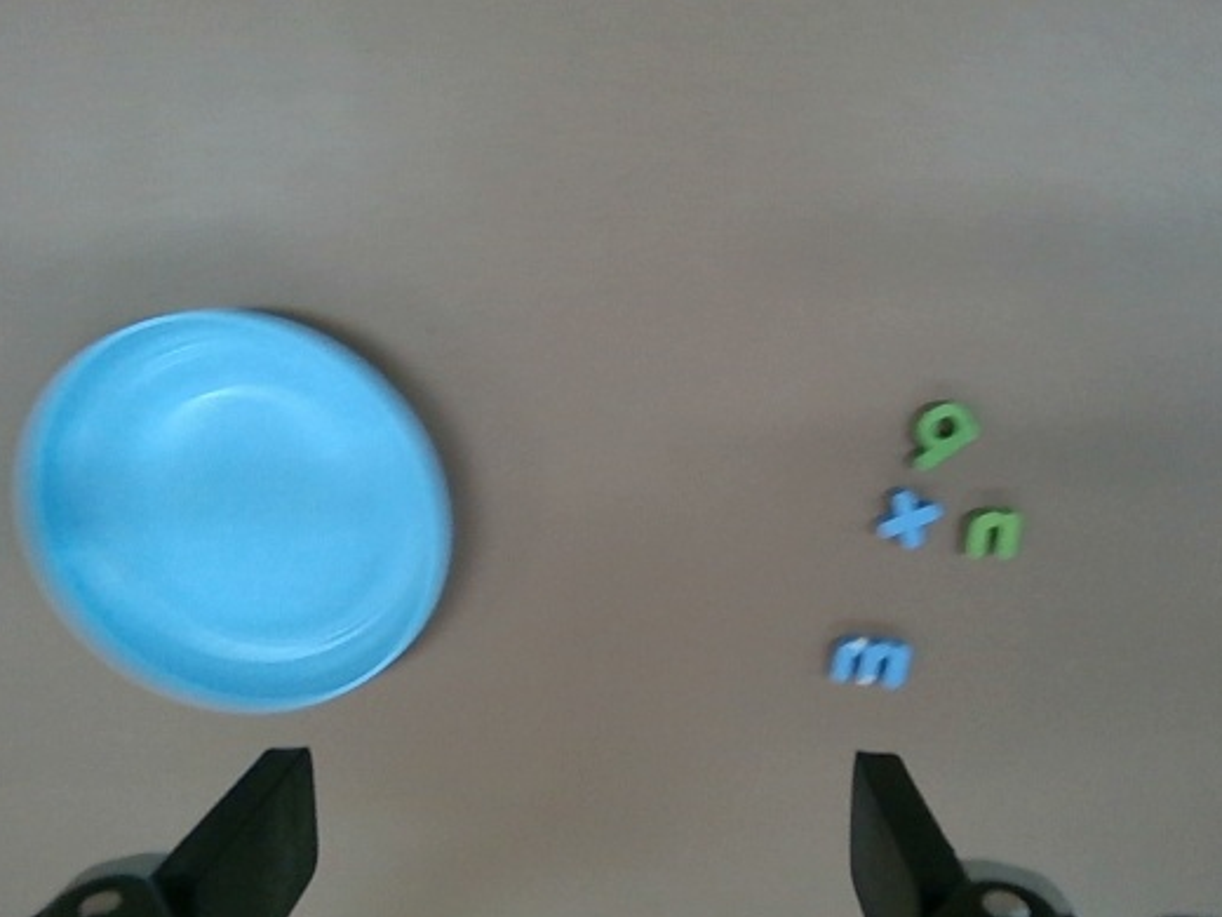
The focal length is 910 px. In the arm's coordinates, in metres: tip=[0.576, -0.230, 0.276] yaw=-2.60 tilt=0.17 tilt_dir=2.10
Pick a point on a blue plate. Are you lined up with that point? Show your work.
Blue plate: pixel (236, 506)
Spot straight below the gripper: (619, 439)
Offset right in the picture: about -0.189 m
Offset up in the picture: about -0.031 m
Picture right, in the arm's axes = (cos(yaw), sin(yaw)) = (cos(-2.60), sin(-2.60)) = (-0.857, -0.516)
Picture up, in the arm's axes = (-sin(yaw), cos(yaw)) = (0.516, -0.857)
Move = offset right * picture right + offset up * picture up = -0.189 * (-0.857, -0.516) + (-0.031) * (0.516, -0.857) = (0.146, 0.124) m
Target = tip + move = (0.576, -0.230) + (0.146, 0.124) = (0.722, -0.106) m
Length of the move = sqrt(0.146^2 + 0.124^2) = 0.192 m
Lined up (within 0.02 m)? 0.192 >= 0.02, so no
